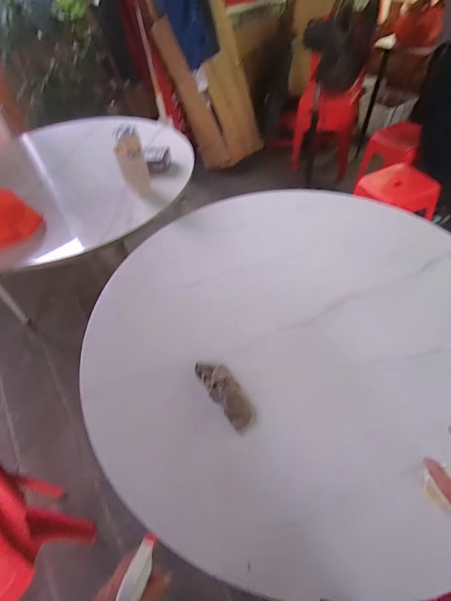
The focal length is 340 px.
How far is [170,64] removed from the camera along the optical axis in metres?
2.240

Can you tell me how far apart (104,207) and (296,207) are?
1415mm

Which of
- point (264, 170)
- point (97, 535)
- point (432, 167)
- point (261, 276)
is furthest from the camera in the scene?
point (264, 170)

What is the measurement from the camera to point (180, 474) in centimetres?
67.8

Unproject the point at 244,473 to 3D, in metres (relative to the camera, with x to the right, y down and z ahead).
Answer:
(0.038, 0.348, 0.682)

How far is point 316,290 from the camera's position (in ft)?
3.071

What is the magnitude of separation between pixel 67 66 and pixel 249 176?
1435mm

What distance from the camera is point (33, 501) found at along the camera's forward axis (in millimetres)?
1243

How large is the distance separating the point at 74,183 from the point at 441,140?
81.61 inches

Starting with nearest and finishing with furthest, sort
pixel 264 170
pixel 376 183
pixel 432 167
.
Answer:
pixel 376 183, pixel 432 167, pixel 264 170

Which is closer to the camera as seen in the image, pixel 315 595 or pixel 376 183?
pixel 315 595

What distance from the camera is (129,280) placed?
98.4 cm

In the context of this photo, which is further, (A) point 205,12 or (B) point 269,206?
(A) point 205,12

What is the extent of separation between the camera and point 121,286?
0.972 metres

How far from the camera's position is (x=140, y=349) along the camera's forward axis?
884mm

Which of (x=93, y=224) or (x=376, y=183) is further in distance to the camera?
(x=93, y=224)

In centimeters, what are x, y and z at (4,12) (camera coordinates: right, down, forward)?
(-125.5, -164.0, 191.3)

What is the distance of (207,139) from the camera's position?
2.479 m

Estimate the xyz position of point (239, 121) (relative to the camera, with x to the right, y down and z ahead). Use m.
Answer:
(0.102, -1.303, 2.448)

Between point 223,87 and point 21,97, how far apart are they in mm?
1325

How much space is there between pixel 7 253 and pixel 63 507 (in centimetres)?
98.1

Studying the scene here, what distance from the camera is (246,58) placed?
2401 mm

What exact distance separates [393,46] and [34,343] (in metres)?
2.652
